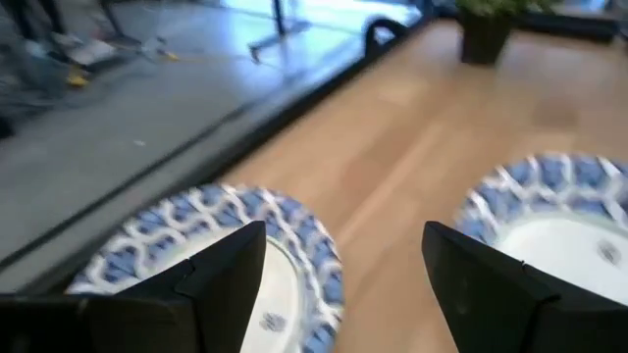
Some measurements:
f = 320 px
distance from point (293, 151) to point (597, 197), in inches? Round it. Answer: 11 inches
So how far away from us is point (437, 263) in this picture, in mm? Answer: 95 millimetres
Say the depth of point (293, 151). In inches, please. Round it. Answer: 15 inches
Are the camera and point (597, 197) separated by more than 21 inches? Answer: No
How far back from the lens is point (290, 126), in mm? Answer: 409 millimetres
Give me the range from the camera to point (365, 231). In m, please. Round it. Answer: 0.28 metres
